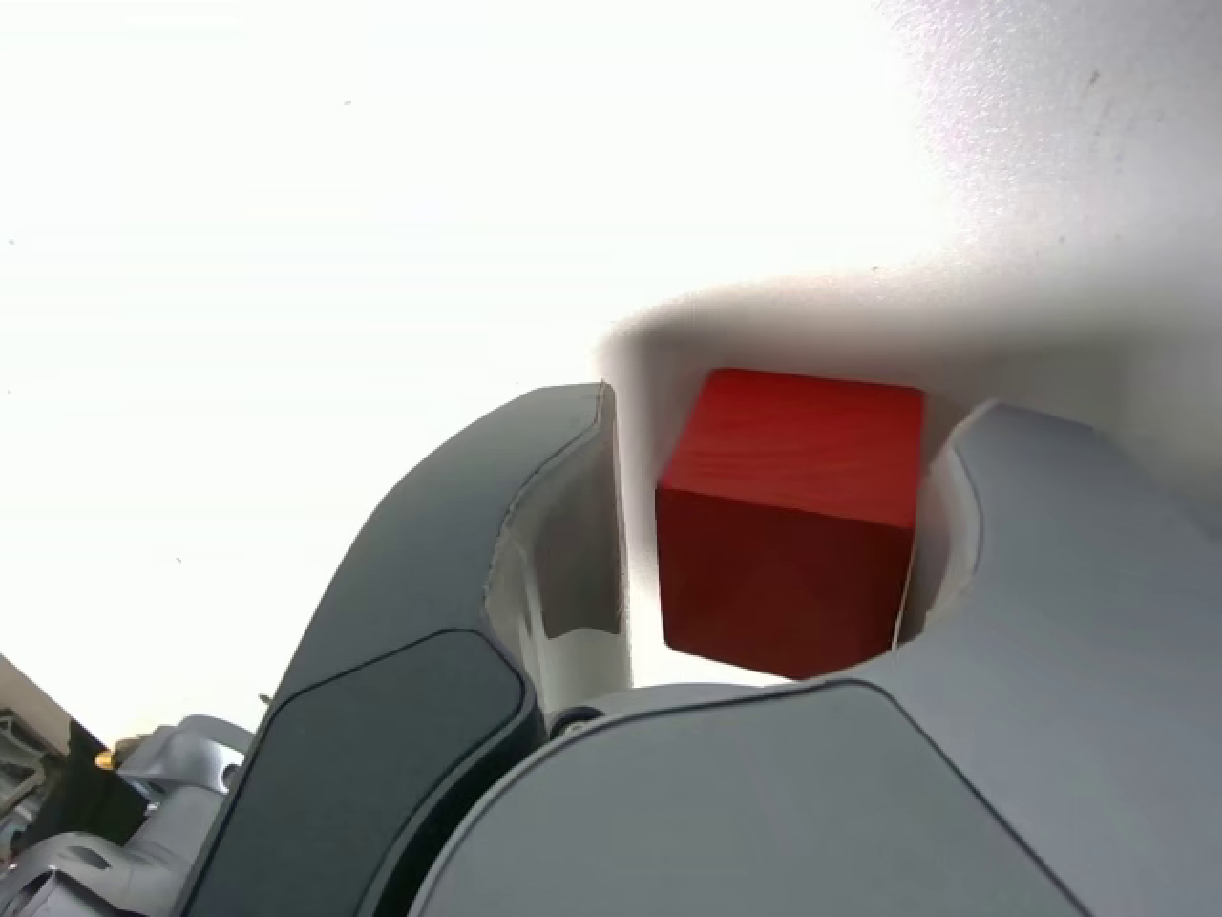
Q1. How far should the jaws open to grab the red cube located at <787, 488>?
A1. 38 mm

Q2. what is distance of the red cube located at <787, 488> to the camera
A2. 114 mm

